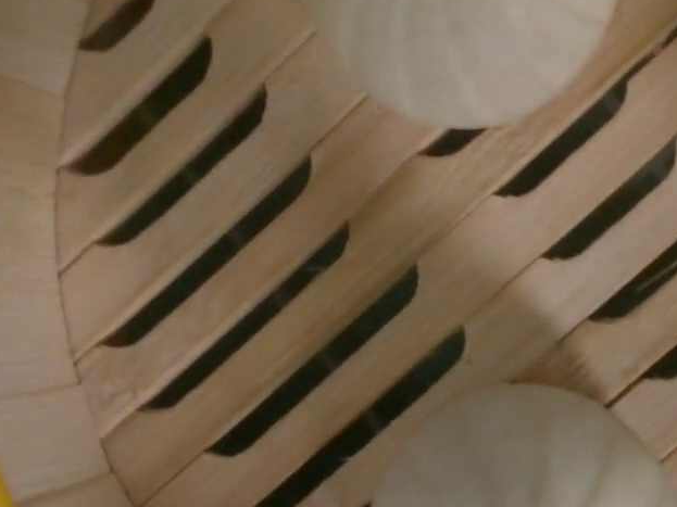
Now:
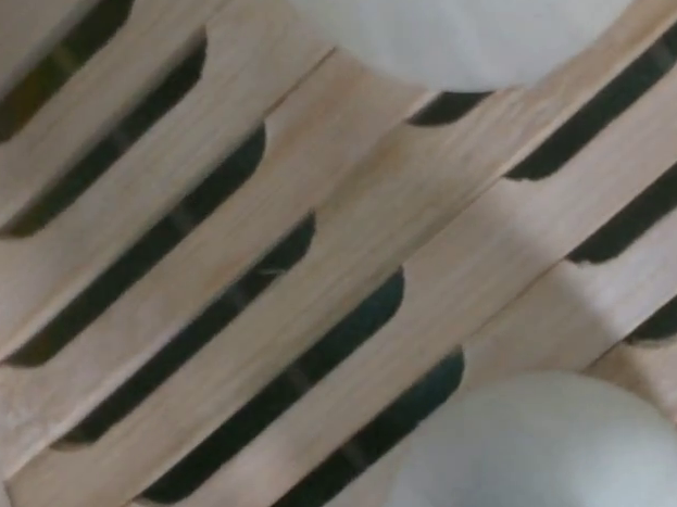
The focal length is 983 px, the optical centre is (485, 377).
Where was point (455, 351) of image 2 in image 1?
[458, 329]
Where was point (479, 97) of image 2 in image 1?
[474, 133]
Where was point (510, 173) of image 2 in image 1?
[498, 191]
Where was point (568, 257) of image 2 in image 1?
[544, 255]
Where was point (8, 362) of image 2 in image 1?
[105, 342]
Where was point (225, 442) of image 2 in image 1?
[276, 405]
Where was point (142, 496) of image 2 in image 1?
[211, 449]
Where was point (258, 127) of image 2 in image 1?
[305, 159]
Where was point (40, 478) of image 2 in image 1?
[129, 435]
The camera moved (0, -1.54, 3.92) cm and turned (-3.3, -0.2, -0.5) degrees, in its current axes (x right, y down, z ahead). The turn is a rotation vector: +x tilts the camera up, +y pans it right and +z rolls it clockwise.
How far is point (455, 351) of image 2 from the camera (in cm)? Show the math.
Match in image 1: (458, 329)
Lens distortion: small
With the camera's turn undone = (458, 329) rotated by (3.3, 0.2, 0.5) degrees = (462, 272)
Disparity in y = 272 - 351 = -79 px
Pixels from centre = 272 - 377 = -105 px
Depth = (focal length * move down - pixels from centre * move ahead) / disparity = (983 * (-1.54) - (-105) * 3.92) / (-79) = (-1513.82 - (-411.6)) / (-79) = -1102.22 / (-79) = 14.0 cm
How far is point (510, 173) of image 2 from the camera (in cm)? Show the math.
Match in image 1: (498, 191)
Lens distortion: small
With the camera's turn undone = (498, 191) rotated by (3.3, 0.2, 0.5) degrees = (504, 132)
Disparity in y = 132 - 173 = -41 px
Pixels from centre = 132 - 377 = -245 px
Depth = (focal length * move down - pixels from centre * move ahead) / disparity = (983 * (-1.54) - (-245) * 3.92) / (-41) = (-1513.82 - (-960.4)) / (-41) = -553.42 / (-41) = 13.5 cm
